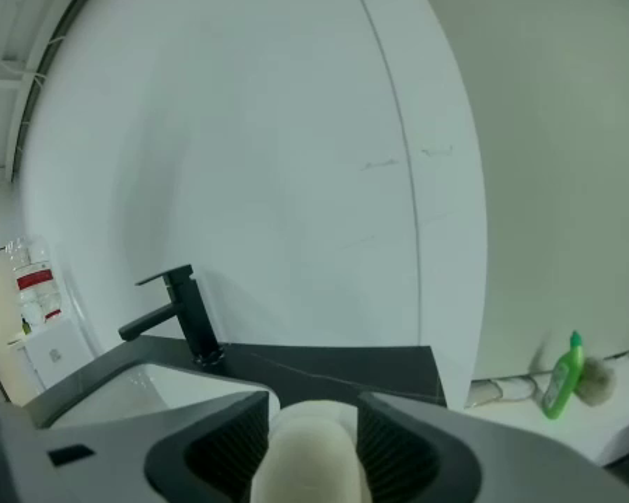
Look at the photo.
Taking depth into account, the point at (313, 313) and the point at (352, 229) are 14.1 cm apart.
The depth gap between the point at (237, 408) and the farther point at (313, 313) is 24.4 cm.
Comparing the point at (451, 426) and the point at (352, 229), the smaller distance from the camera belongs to the point at (451, 426).
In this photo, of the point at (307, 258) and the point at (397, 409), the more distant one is the point at (307, 258).
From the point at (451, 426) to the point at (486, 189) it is 45.3 cm.
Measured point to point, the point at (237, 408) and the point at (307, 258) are 24.2 cm apart.
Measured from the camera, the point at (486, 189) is 34.8 cm away.
